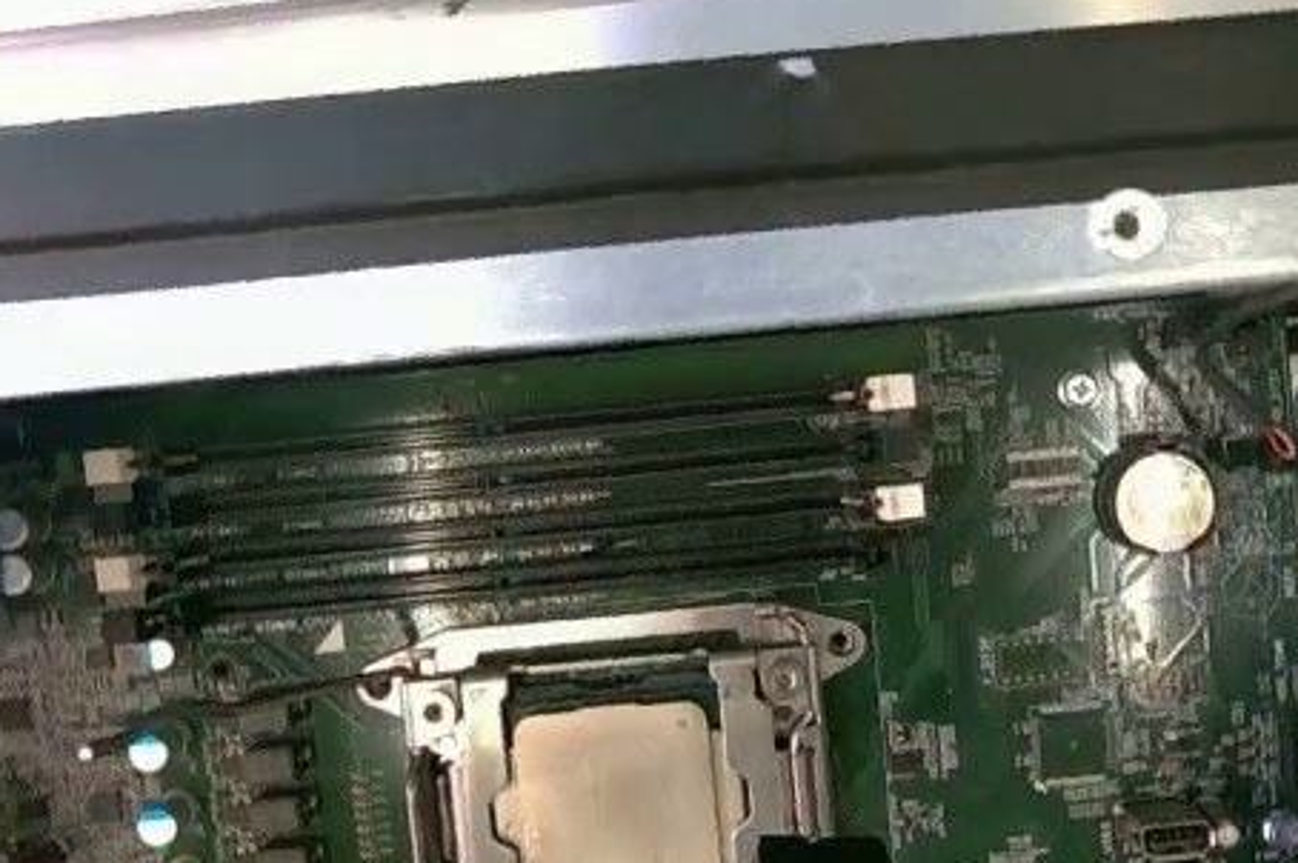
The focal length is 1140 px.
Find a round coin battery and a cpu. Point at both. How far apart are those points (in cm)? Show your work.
Round coin battery: pixel (1165, 501), depth ≈ 22.8 cm
Cpu: pixel (613, 818), depth ≈ 22.7 cm
Difference in the image plane ≈ 12.8 cm
Depth difference = 22.8 - 22.7 = 0.1 cm
Total distance = sqrt(difference in the image plane^2 + depth difference^2) = sqrt(12.8^2 + 0.1^2) = 12.8 cm
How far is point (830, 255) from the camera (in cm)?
8.0
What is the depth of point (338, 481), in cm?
23.0
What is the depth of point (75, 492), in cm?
23.1
